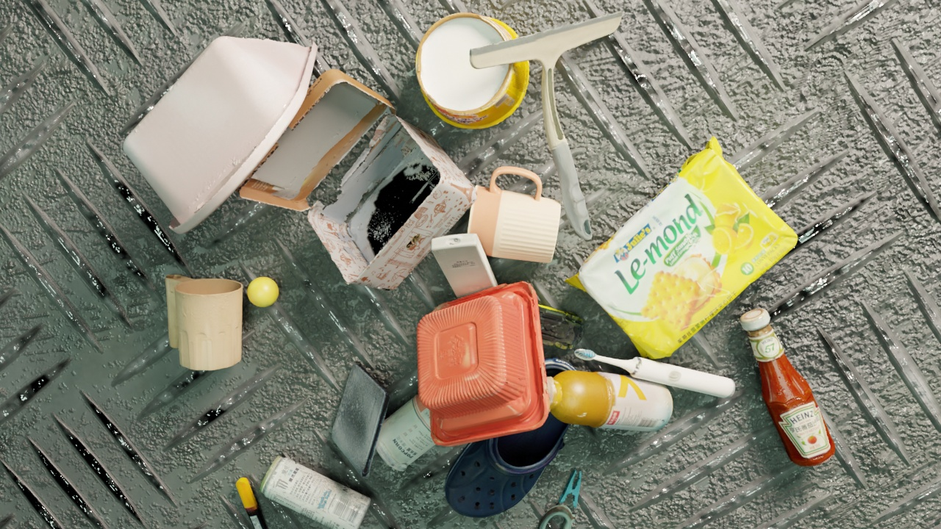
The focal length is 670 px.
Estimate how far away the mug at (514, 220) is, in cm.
82.1
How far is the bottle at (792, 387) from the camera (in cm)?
84.3
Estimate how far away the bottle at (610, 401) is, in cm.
83.0
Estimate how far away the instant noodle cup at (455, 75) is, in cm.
78.3
